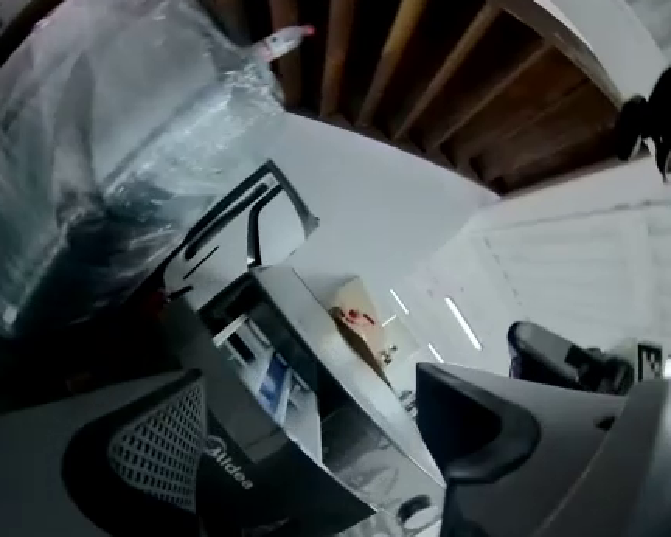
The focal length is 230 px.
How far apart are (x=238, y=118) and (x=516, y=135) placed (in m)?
1.627

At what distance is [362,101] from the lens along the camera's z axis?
1254mm

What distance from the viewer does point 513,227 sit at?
1689 mm

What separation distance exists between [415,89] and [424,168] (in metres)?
0.706

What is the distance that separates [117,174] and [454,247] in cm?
323.9

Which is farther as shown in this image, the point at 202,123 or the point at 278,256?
the point at 278,256

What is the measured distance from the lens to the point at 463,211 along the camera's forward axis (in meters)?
1.779

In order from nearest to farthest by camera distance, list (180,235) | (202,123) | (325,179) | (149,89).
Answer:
(149,89), (202,123), (180,235), (325,179)

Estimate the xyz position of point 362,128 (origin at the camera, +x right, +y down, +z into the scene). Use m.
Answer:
(0.214, -1.035, 1.559)

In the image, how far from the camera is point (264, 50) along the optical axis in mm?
443

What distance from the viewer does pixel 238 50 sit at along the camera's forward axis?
0.284 meters

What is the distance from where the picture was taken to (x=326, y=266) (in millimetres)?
1709

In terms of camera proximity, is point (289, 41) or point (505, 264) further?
point (505, 264)

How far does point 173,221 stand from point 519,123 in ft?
5.347

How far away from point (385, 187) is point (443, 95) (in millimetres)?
739

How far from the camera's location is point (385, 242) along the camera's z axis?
1750 mm

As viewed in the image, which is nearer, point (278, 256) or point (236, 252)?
point (236, 252)

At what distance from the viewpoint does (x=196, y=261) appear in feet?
3.270

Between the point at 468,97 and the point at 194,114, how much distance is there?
1.321 m

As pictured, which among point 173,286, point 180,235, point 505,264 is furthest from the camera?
point 505,264

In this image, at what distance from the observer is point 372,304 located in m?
1.776

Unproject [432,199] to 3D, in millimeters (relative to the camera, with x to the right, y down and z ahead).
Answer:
(765, -533, 1730)

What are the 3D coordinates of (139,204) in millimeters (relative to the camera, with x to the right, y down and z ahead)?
(-379, -121, 355)
